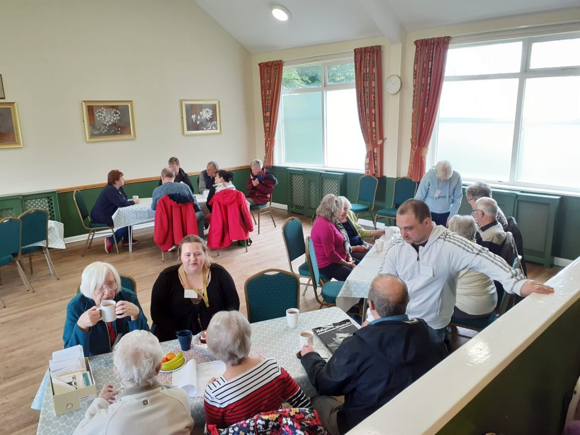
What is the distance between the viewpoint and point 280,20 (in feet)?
22.8

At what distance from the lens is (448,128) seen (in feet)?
20.4

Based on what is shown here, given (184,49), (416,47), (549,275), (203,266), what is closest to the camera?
(203,266)

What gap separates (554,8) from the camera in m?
4.76

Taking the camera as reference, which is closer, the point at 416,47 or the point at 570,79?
the point at 570,79

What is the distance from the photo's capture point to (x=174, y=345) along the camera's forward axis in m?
2.27

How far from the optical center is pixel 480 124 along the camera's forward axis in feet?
19.4

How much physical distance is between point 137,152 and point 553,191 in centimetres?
635

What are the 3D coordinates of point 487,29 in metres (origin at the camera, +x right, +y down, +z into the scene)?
(2.54, -2.41, 5.32)

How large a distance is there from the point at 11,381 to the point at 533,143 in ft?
20.4

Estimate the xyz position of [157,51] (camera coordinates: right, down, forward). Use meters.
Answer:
(-2.31, -2.90, 7.23)

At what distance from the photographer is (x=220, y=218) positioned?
587cm

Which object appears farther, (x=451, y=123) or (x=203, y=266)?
(x=451, y=123)

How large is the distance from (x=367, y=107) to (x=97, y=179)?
4599mm

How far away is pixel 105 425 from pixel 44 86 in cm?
618

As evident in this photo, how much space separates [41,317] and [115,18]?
4.91 metres

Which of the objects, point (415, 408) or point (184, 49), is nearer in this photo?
point (415, 408)

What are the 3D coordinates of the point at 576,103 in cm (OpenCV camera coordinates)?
(348, -139, 504)

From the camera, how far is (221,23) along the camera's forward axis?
25.8 feet

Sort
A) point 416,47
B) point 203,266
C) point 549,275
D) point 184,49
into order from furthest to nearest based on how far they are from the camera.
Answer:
point 184,49
point 416,47
point 549,275
point 203,266

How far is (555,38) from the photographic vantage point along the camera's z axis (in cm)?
502

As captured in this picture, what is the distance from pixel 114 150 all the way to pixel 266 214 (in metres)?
3.09

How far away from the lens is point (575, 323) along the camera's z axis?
1.70m
